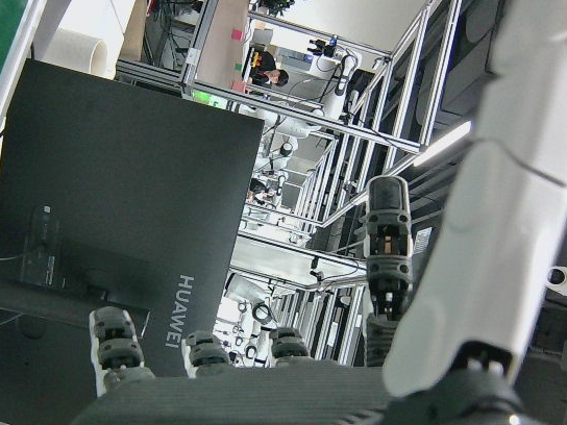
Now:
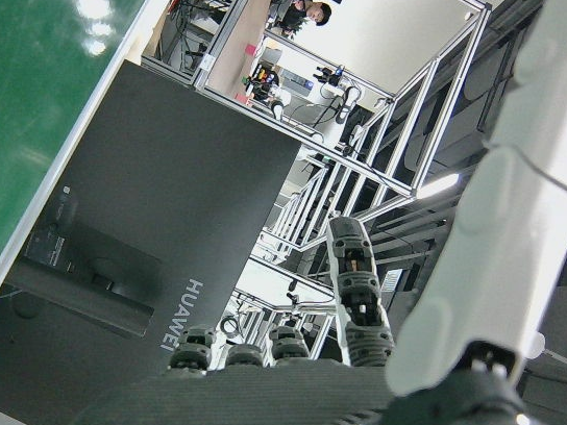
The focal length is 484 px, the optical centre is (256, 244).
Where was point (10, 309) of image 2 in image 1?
[18, 332]
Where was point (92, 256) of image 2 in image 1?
[83, 269]
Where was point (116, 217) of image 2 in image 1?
[98, 227]
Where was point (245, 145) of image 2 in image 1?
[209, 134]
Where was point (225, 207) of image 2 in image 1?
[201, 199]
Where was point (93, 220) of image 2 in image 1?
[77, 234]
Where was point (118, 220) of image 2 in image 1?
[101, 230]
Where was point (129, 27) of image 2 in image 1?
[11, 42]
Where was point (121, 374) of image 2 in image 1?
hidden
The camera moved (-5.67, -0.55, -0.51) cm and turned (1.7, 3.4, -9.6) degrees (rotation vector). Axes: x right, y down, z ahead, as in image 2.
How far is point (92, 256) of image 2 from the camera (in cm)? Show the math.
Same point in image 1: (83, 269)
Lens distortion: small
Corrected for the turn = (83, 269) rotated by (-1.7, -3.4, 9.6) degrees = (47, 252)
Disparity in x = 47 − 92 = -45 px
Pixels from centre = 47 − 256 = -209 px
Depth = (focal length × move right − pixels from centre × move ahead) / disparity = (484 × (-5.67) − (-209) × (-0.51)) / (-45) = (-2744.28 − 106.59) / (-45) = -2850.87 / (-45) = 63.4 cm
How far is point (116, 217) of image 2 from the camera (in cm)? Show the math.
Same point in image 1: (98, 227)
Lens distortion: small
Corrected for the turn = (98, 227) rotated by (-1.7, -3.4, 9.6) degrees = (70, 212)
Disparity in x = 70 − 116 = -46 px
Pixels from centre = 70 − 256 = -186 px
Depth = (focal length × move right − pixels from centre × move ahead) / disparity = (484 × (-5.67) − (-186) × (-0.51)) / (-46) = (-2744.28 − 94.86) / (-46) = -2839.14 / (-46) = 61.7 cm
